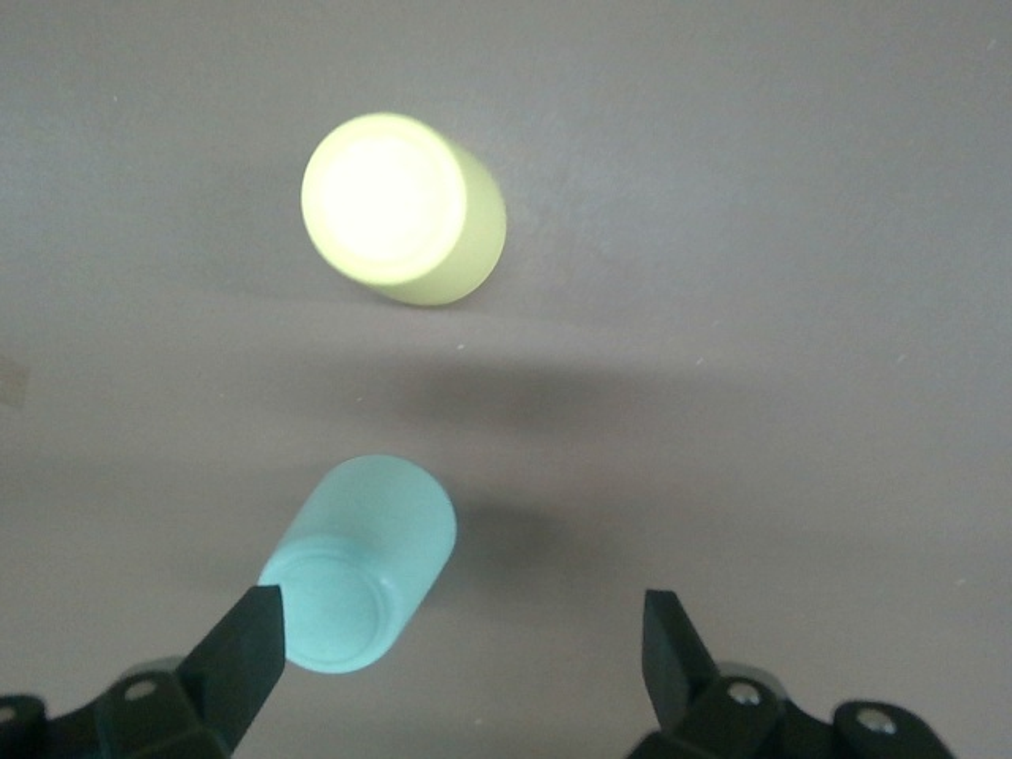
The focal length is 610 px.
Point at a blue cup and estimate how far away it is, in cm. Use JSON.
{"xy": [364, 552], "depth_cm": 22.5}
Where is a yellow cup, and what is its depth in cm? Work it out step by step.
Pixel: (402, 209)
Edge pixels: (357, 281), (448, 140)
Size in pixels = √((448 − 357)² + (281 − 140)²) = 168 px
Real size ≈ 5.6 cm
Distance = focal length × real size ÷ size in pixels = 610 × 5.6 ÷ 168 = 20.3 cm
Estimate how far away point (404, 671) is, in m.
0.319
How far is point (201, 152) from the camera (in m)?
0.282
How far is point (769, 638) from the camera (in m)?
0.308
